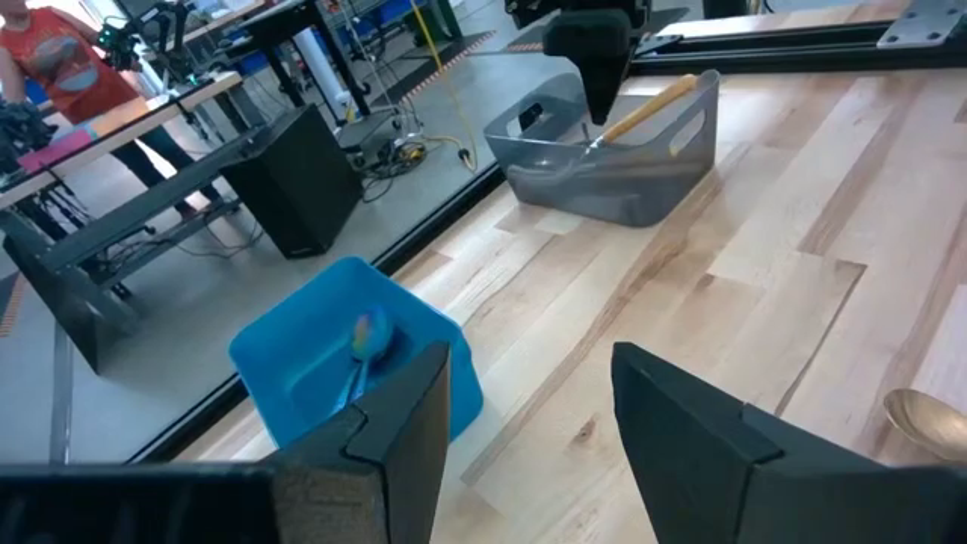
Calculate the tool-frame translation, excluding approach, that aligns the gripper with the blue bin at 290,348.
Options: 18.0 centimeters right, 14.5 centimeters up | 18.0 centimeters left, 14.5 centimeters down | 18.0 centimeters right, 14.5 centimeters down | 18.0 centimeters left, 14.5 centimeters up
18.0 centimeters left, 14.5 centimeters down
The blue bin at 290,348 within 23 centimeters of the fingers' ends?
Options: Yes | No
No
